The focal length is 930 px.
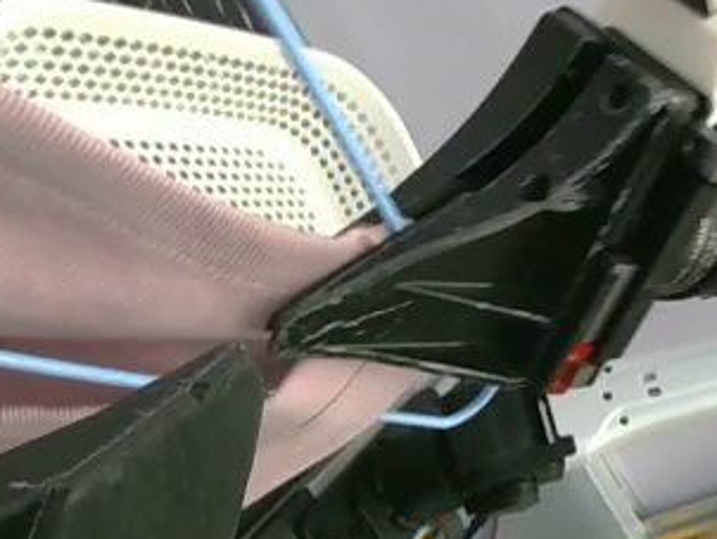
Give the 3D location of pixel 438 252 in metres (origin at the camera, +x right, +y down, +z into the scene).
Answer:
(0.022, -0.004, 0.248)

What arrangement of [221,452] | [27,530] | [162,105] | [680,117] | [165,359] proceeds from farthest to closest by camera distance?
[162,105], [165,359], [680,117], [221,452], [27,530]

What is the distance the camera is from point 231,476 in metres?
0.142

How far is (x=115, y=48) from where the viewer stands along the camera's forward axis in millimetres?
571

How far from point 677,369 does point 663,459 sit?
0.368 meters

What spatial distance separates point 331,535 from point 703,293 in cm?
36.9

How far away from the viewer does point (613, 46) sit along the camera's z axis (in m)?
0.253

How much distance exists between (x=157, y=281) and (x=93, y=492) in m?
0.151

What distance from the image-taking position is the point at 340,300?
0.248 metres

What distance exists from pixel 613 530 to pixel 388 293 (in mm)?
719

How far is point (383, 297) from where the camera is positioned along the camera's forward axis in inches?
9.93

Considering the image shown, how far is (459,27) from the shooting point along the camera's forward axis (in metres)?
0.859

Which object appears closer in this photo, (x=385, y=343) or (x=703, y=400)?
(x=385, y=343)

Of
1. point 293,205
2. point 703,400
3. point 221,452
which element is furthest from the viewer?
point 293,205

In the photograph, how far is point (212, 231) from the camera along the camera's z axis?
237 millimetres

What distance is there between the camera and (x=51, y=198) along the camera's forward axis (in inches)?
8.87

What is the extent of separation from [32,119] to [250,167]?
50.4 centimetres

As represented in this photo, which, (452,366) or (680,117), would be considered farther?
(452,366)

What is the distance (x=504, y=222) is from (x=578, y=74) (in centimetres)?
5.0

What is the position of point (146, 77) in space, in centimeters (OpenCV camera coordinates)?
(-13.1, -12.1, 61.1)

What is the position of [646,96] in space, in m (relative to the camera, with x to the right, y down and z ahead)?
(0.075, -0.045, 0.232)

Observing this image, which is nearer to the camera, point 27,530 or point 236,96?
point 27,530

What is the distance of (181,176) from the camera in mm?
657
